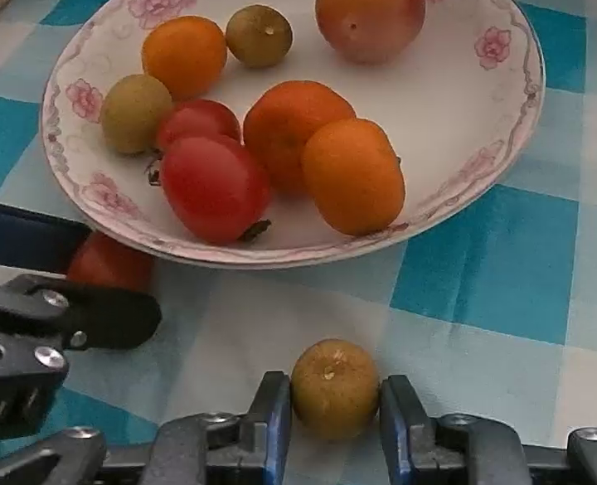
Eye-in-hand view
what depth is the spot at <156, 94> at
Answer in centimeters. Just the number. 21.2
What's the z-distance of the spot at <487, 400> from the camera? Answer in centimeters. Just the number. 16.6
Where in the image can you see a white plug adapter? no white plug adapter visible
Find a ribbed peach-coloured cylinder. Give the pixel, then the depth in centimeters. not visible
